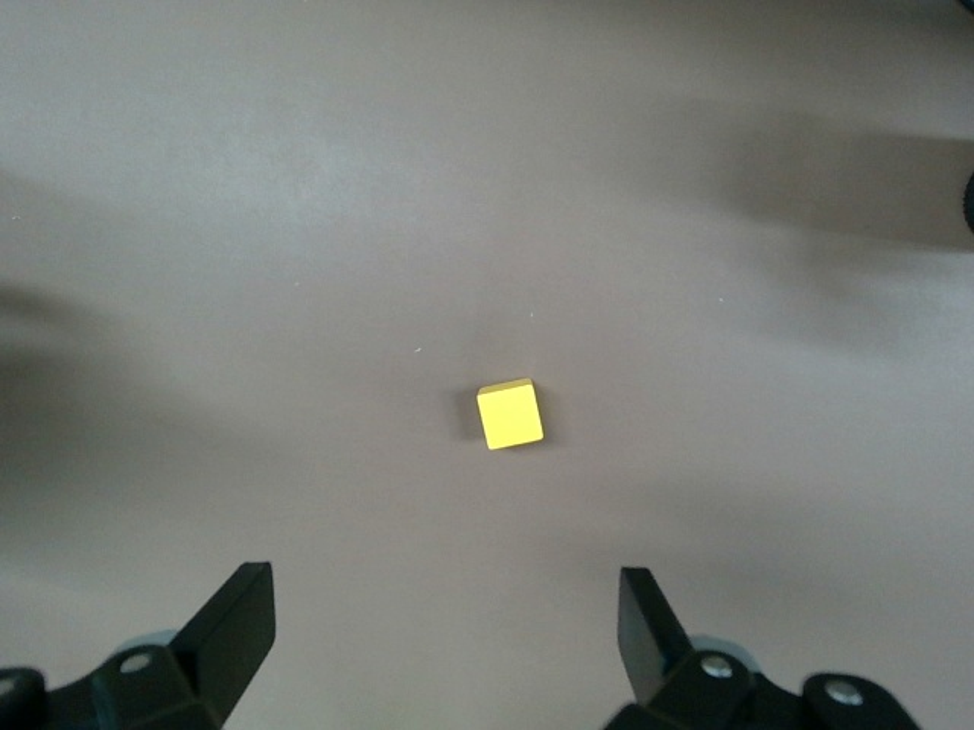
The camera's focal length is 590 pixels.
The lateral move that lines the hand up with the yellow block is 1.2 inches to the right.
